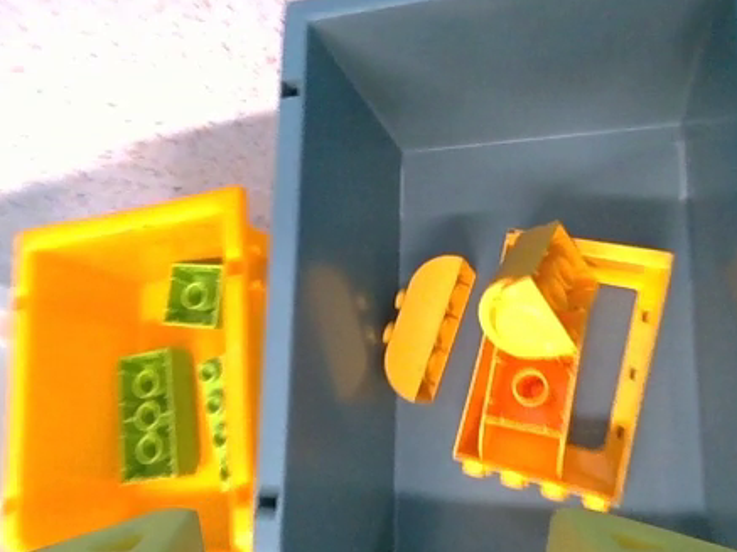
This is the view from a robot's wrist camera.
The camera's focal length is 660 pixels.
> After going 30 centimetres forward, am I still short of the grey bin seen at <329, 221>? (yes/no)
No
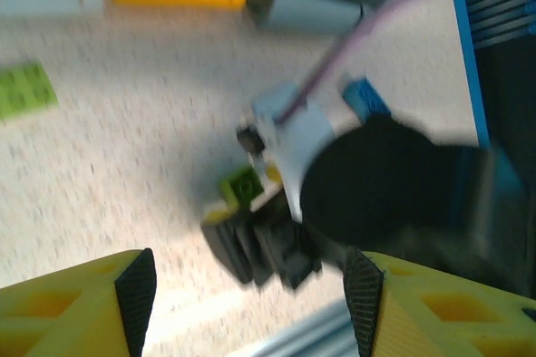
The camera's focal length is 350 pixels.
> After going 30 centimetres forward, am I still short of the flat green lego? (yes/no)
No
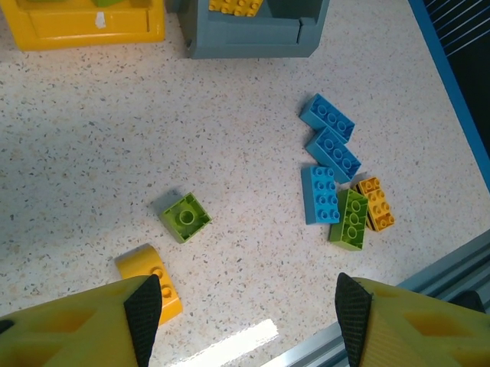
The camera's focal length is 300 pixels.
> After going 20 centimetres forward, am I still short of the green lego seen at <185, 216>? (yes/no)
No
